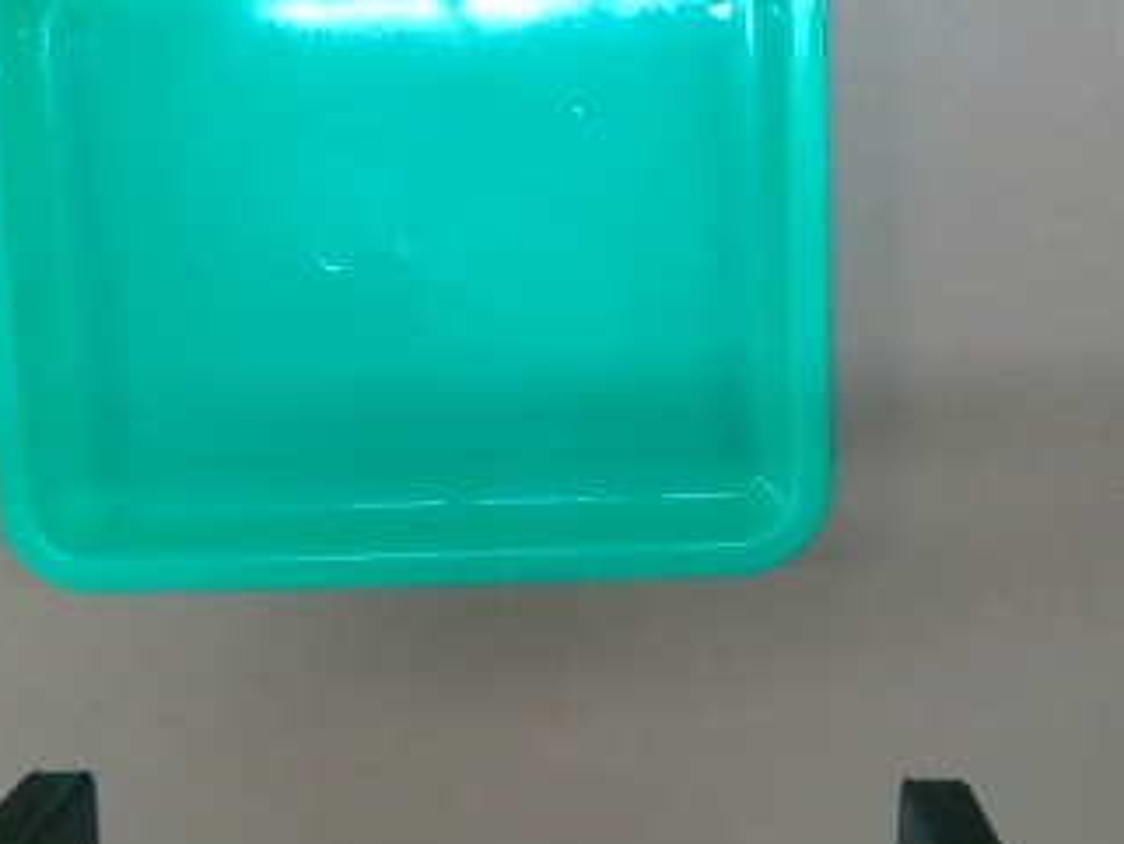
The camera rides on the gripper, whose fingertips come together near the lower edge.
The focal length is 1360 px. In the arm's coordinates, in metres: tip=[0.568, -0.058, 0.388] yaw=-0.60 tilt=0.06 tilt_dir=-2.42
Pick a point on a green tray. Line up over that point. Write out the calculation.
Green tray: pixel (404, 225)
Going straight down, the gripper lands at: (579, 302)
Error right in the picture ≈ -0.070 m
Error up in the picture ≈ 0.032 m
Picture right, in the arm's axes = (cos(yaw), sin(yaw)) = (cos(-0.60), sin(-0.60)) = (0.825, -0.565)
Picture up, in the arm's axes = (-sin(yaw), cos(yaw)) = (0.565, 0.825)
Move = error right · picture right + error up · picture up = -0.070 · (0.825, -0.565) + 0.032 · (0.565, 0.825) = (-0.040, 0.066) m
Target = tip + move = (0.568, -0.058) + (-0.040, 0.066) = (0.528, 0.008) m
Distance to move = √((-0.040)² + 0.066²) = 0.077 m
Lined up before moving (within 0.02 m)? 0.077 ≥ 0.02, so no
